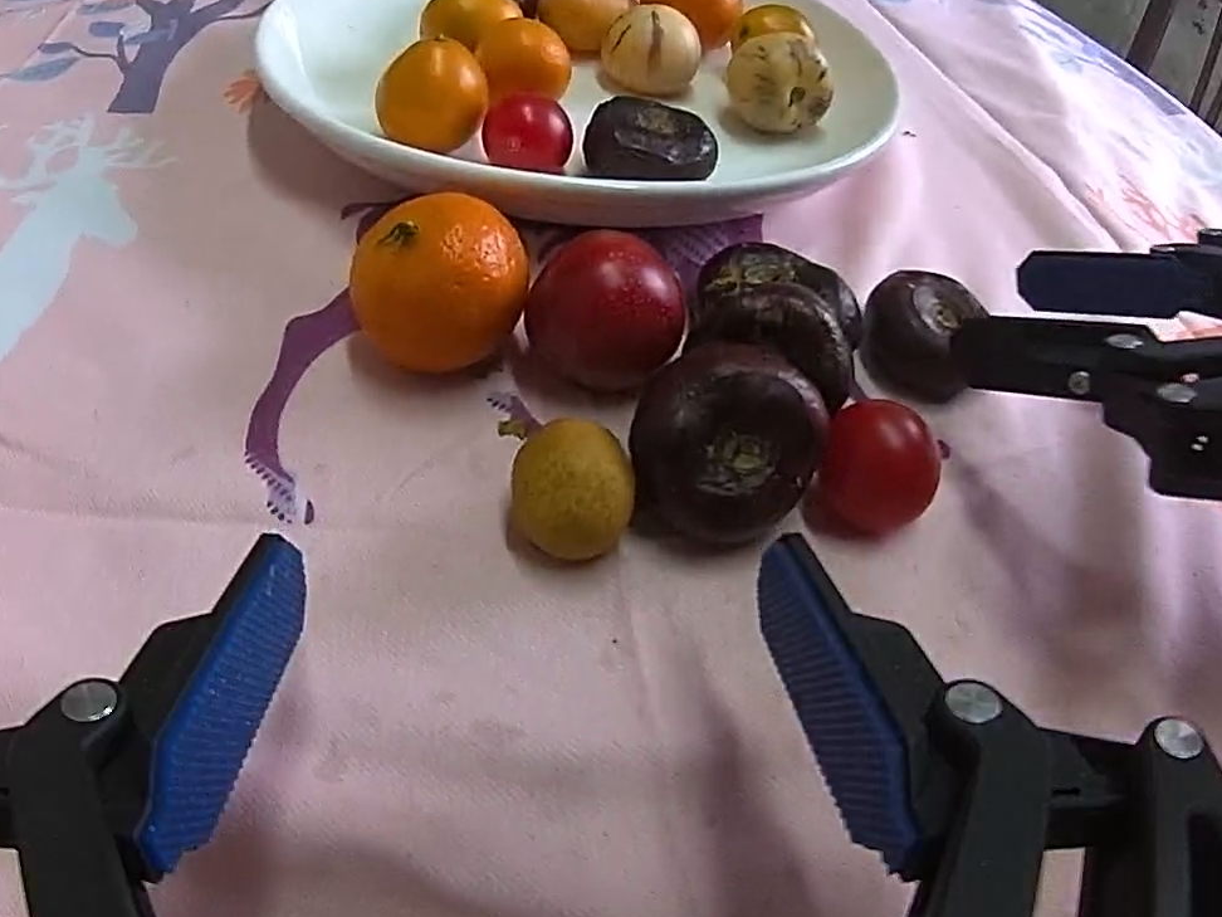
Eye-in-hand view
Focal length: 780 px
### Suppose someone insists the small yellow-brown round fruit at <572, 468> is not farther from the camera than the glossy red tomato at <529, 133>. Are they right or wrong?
right

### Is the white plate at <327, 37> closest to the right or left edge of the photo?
left

